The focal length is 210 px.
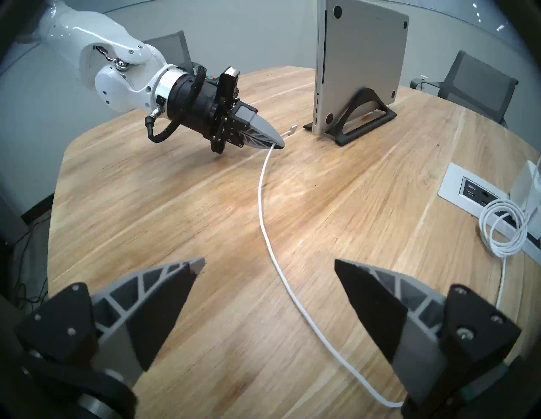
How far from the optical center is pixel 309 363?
14.6 centimetres

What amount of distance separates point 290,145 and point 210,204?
0.189 meters

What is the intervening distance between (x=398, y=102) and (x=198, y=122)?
1.859ft

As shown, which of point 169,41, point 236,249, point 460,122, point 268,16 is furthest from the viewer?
point 268,16

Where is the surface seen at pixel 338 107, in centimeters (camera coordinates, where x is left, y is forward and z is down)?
(-12.9, 35.9, -17.6)

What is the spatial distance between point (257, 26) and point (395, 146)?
206.1 centimetres

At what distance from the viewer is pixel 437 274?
18.8cm

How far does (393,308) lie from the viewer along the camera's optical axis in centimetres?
6.5

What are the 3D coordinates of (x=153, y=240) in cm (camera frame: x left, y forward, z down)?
(13.7, 23.7, 4.3)

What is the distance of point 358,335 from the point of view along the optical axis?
0.158m

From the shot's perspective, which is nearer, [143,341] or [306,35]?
[143,341]

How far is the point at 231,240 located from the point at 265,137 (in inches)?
6.13

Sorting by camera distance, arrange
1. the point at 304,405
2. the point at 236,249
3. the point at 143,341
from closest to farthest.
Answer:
the point at 143,341 → the point at 304,405 → the point at 236,249

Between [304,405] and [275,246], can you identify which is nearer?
[304,405]

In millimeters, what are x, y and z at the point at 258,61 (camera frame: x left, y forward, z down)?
(91, 1913, -1414)

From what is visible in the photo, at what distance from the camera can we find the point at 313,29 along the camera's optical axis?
6.421 feet

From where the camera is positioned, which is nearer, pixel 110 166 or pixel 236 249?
pixel 236 249

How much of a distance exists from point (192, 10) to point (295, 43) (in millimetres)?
1095

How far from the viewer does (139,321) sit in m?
0.062

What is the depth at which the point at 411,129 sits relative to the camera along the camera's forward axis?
409 mm

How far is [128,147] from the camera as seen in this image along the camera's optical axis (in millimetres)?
406

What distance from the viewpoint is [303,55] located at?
82.79 inches

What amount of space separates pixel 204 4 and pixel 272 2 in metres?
0.663
